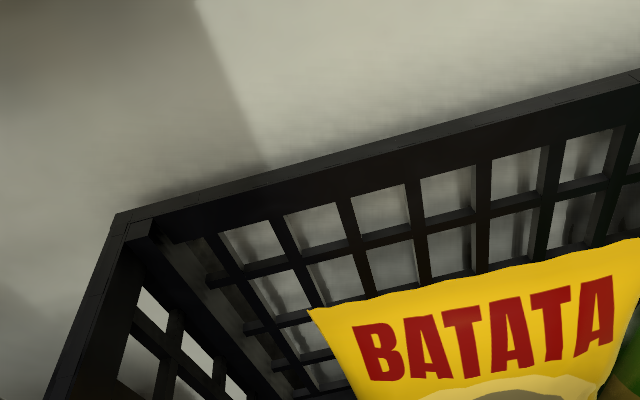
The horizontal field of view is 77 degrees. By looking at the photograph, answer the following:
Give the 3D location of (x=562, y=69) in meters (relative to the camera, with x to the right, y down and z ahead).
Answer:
(0.123, -0.066, 0.206)

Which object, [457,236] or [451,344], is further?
[457,236]

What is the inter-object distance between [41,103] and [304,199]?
0.430 feet

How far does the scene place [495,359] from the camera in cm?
18.9

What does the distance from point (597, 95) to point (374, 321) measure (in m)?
0.14

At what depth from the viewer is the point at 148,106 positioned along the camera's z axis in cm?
19.6

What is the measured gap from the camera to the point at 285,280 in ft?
0.97

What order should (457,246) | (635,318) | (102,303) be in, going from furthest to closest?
(457,246), (635,318), (102,303)

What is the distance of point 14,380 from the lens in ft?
1.14

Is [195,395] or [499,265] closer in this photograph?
[499,265]

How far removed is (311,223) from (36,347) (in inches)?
9.72

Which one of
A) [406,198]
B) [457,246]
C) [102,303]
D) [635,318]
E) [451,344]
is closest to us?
[102,303]

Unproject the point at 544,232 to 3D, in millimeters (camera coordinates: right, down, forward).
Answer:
(133, 19, 240)

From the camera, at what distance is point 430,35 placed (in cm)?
18.8

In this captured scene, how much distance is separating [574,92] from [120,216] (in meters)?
0.23

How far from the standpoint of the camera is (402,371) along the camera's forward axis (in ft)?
0.65

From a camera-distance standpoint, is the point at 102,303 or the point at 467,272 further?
the point at 467,272

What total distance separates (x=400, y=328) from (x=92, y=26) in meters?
0.19

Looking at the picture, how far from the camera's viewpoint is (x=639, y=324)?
22.7 cm

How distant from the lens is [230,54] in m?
0.18

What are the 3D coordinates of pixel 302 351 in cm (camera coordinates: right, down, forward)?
(-1.6, 13.7, 36.6)

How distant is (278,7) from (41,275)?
231 mm

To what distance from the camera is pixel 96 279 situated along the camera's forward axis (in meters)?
0.18
